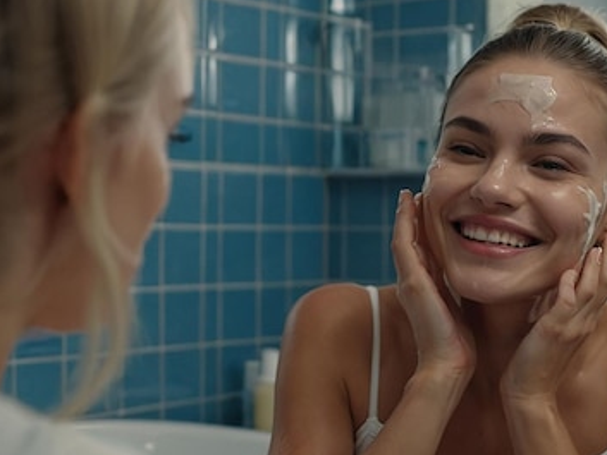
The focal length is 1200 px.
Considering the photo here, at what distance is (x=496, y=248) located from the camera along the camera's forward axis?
1.39 meters

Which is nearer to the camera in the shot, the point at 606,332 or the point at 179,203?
the point at 606,332

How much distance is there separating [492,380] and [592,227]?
0.24 m

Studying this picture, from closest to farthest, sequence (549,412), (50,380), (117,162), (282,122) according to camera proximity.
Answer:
(117,162) → (549,412) → (50,380) → (282,122)

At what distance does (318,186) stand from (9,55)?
83.0 inches

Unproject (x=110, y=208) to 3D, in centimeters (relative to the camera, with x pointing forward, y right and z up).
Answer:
(68, -11, 1)

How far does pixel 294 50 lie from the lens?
259cm

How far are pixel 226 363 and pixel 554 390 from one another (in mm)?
1175

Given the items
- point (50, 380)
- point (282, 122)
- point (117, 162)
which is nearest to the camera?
point (117, 162)

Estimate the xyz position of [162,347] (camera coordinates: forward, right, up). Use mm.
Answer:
(2360, -273, -234)

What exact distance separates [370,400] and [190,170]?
1.00 meters

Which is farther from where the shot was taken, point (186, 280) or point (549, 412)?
point (186, 280)

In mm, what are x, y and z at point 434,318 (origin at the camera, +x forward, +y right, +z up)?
(1410, 154, -108)

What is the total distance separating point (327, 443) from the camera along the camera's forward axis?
141cm

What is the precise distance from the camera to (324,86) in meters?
2.66

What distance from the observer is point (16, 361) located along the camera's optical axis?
211cm

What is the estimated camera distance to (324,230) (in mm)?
2704

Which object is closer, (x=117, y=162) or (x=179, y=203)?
(x=117, y=162)

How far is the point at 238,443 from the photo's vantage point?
7.18ft

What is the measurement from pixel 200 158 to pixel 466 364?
3.66 ft

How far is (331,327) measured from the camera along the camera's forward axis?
1486mm

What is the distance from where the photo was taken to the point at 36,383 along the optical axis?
2150mm

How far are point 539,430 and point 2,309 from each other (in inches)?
32.6
